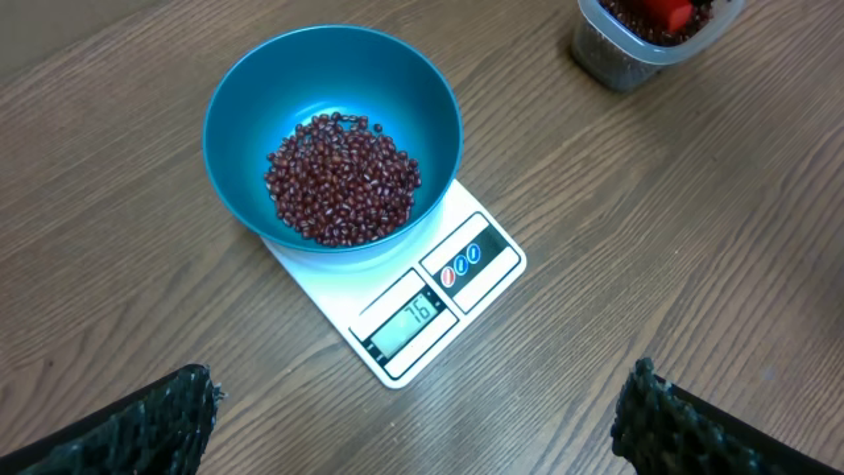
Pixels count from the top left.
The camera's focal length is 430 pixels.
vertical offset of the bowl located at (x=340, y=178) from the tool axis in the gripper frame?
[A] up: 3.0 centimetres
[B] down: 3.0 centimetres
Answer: B
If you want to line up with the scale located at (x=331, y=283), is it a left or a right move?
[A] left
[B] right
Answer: A
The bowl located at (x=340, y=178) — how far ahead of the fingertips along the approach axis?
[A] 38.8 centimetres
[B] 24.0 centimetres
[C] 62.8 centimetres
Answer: B
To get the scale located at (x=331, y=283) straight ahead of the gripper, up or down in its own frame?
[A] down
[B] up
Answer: A
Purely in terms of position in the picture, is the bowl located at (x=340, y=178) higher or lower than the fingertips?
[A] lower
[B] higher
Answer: B
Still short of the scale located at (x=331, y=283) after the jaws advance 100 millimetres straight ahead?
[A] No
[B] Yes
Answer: B
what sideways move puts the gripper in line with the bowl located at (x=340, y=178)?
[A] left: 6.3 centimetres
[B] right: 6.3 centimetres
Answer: A
